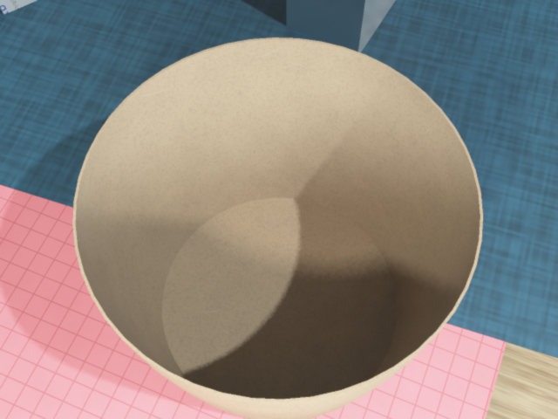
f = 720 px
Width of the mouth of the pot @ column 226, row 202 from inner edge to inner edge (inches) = 6.2
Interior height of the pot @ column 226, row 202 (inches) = 4.6
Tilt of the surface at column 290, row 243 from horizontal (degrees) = 0
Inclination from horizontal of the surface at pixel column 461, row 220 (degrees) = 84
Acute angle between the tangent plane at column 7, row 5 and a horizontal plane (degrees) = 90
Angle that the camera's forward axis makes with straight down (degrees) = 27
